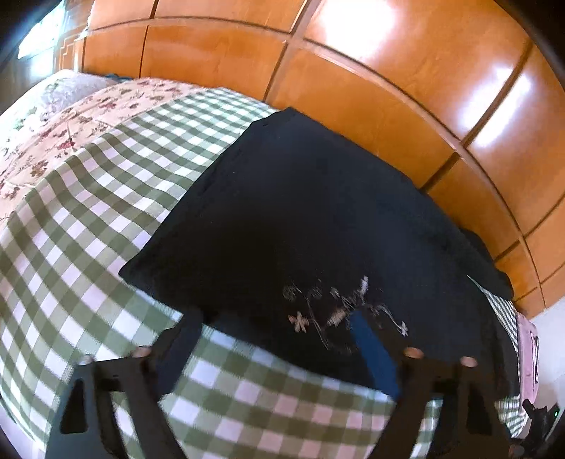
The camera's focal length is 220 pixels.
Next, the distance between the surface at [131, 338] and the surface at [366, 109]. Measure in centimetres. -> ~46.6 cm
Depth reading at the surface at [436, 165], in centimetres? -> ~34.6 cm
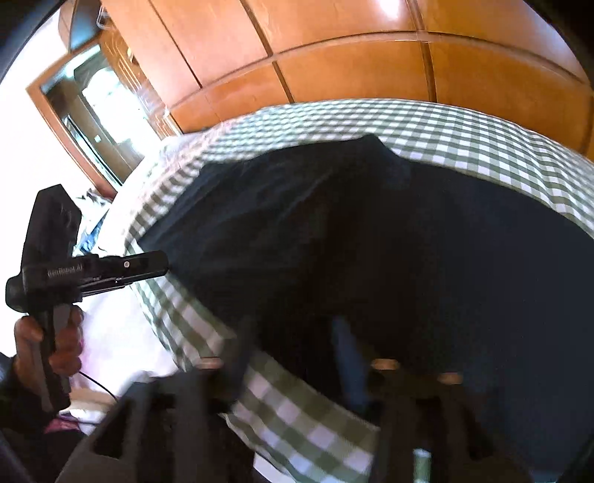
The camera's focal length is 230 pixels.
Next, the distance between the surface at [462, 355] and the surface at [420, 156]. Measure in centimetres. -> ~23.5 cm
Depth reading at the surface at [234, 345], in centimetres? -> ~9.4 cm
